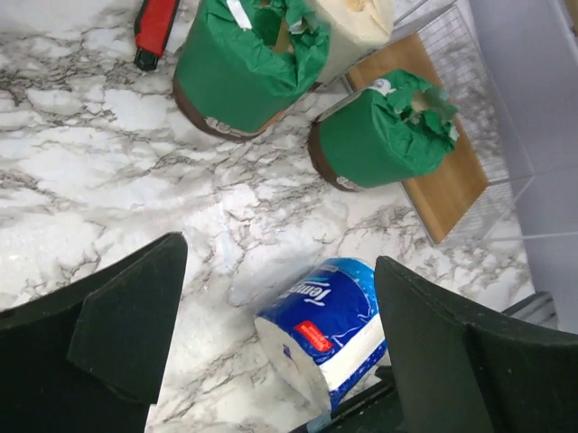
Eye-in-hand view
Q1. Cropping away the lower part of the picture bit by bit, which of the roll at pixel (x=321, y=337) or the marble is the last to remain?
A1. The marble

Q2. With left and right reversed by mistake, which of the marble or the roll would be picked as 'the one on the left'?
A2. The roll

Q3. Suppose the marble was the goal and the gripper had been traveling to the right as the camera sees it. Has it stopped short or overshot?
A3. Overshot

